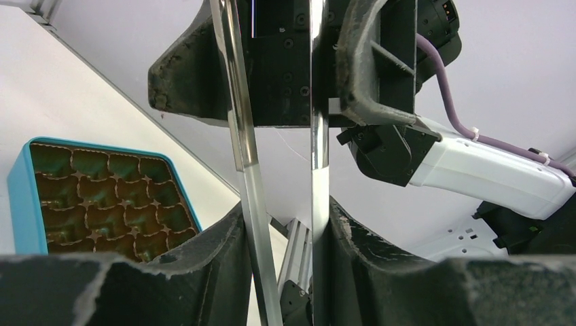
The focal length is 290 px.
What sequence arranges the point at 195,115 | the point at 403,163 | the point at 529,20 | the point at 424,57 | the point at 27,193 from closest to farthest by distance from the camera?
the point at 195,115 < the point at 424,57 < the point at 403,163 < the point at 27,193 < the point at 529,20

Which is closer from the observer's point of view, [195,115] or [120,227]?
[195,115]

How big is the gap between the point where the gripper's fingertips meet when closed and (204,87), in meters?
0.069

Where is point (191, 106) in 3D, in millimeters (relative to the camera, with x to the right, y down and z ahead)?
(-36, -20, 105)

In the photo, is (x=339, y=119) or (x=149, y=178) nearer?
(x=339, y=119)

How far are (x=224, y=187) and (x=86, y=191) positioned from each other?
0.976 ft

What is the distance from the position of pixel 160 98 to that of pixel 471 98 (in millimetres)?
648

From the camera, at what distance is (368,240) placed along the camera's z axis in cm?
8.8

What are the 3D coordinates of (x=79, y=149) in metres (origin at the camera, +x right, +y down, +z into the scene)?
(-0.271, -0.019, 0.368)

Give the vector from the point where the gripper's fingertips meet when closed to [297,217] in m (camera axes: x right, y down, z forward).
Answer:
(0.015, 0.118, 0.601)

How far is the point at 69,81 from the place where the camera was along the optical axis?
51.1 centimetres

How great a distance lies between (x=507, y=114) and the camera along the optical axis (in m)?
0.591

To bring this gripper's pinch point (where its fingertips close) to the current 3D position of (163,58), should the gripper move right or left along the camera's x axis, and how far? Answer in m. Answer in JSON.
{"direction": "left", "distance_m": 0.040}

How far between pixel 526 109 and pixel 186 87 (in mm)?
704

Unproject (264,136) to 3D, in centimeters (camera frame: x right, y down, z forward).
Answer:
(-6.5, -6.3, 67.7)

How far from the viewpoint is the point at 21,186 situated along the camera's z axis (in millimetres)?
307

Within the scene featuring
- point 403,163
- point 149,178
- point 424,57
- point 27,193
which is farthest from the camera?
point 149,178

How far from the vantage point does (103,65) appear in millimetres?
666

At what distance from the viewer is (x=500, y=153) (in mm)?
293

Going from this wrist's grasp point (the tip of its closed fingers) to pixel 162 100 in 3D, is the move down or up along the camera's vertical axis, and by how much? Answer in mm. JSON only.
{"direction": "up", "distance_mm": 39}

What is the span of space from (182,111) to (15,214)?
33.4 centimetres

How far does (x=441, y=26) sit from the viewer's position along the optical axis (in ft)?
0.693

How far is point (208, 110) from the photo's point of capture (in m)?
0.114

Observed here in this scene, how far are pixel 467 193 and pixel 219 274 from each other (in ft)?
1.002

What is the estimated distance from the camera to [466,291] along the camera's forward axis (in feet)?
0.106

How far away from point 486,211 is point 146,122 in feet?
1.971

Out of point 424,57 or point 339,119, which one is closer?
point 339,119
